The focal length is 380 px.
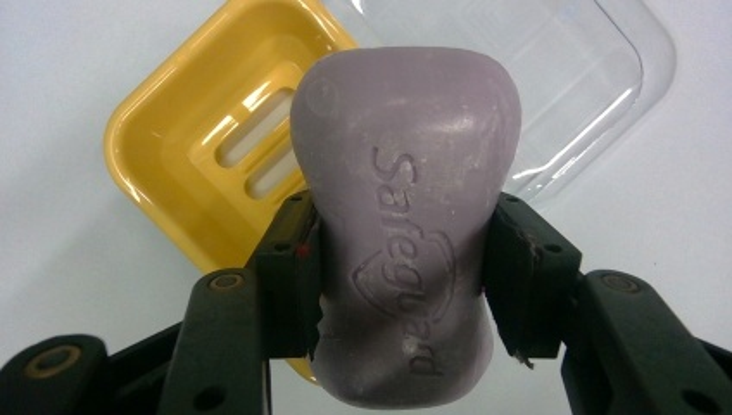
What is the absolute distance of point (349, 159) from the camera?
0.250 feet

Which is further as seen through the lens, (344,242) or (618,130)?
(618,130)

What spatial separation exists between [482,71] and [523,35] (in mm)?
104

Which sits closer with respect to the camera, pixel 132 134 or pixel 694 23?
pixel 132 134

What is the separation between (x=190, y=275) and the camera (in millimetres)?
165

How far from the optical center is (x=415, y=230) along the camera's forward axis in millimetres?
80

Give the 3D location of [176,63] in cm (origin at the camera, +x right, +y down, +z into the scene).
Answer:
(-6.3, -4.8, 12.3)

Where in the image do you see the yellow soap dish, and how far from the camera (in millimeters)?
[208, 163], 151 millimeters

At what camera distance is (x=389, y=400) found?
90 millimetres

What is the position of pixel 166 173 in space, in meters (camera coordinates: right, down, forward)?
(-0.076, -0.013, 0.142)

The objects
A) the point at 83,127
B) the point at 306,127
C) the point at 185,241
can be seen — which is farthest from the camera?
the point at 83,127

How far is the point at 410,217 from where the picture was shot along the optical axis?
0.079 m

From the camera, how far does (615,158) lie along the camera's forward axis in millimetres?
165

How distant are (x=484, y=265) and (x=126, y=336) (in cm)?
16.2

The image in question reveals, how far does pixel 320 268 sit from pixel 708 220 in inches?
7.27

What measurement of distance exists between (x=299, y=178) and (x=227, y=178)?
0.096ft

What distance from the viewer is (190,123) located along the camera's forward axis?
0.145m

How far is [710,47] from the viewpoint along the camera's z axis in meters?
0.163

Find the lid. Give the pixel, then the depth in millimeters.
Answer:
(570,78), 162 millimeters
